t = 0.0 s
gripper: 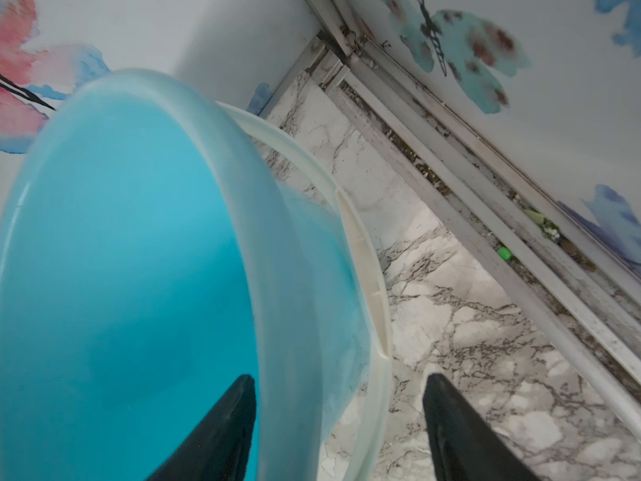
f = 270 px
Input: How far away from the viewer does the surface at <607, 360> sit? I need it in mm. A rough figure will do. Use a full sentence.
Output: The photo places the surface at <607, 360> at a depth of 168 millimetres.
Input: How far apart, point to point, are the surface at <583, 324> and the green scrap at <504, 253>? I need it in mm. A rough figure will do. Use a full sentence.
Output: A string stretched from the surface at <583, 324> to the green scrap at <504, 253> would measure 64 millimetres.
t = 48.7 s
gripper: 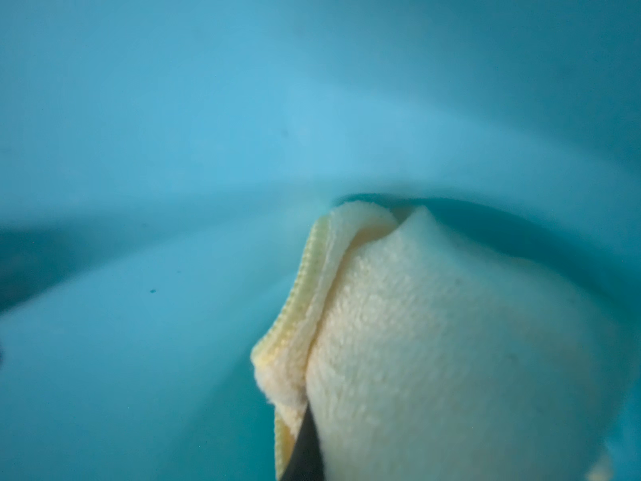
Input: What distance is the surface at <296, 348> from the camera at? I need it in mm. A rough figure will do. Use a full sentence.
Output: The photo places the surface at <296, 348> at a depth of 69 millimetres.
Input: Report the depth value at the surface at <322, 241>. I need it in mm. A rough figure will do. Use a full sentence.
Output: The surface at <322, 241> appears at a camera distance of 65 millimetres.
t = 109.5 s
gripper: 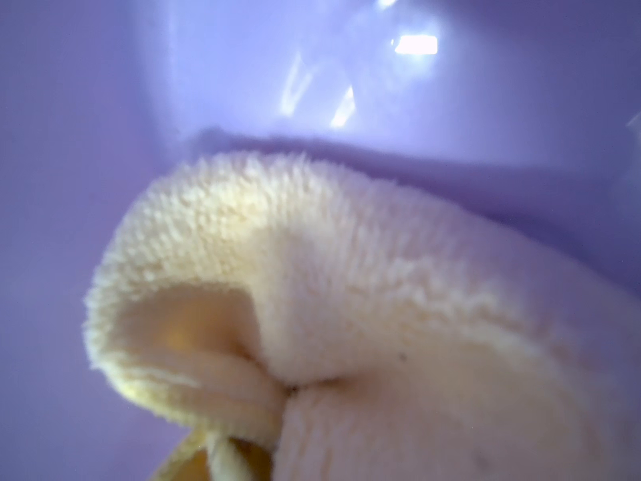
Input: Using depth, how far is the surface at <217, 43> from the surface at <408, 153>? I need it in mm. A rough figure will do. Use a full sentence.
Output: From the surface at <217, 43> to the surface at <408, 153> it is 62 millimetres.
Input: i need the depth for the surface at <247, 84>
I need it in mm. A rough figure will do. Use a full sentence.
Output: The camera sees the surface at <247, 84> at a depth of 79 millimetres.
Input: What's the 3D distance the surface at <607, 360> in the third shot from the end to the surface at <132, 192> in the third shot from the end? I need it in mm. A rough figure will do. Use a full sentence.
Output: A straight line from the surface at <607, 360> in the third shot from the end to the surface at <132, 192> in the third shot from the end would be 312 millimetres long.
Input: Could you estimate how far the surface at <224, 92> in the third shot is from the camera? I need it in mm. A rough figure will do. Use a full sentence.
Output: The surface at <224, 92> in the third shot has a depth from the camera of 81 millimetres.
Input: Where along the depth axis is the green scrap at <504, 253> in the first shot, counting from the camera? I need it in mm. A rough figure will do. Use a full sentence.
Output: The green scrap at <504, 253> in the first shot appears at a camera distance of 202 millimetres.
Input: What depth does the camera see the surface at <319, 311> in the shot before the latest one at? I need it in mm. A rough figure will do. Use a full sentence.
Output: The camera depth at the surface at <319, 311> in the shot before the latest one is 70 millimetres.
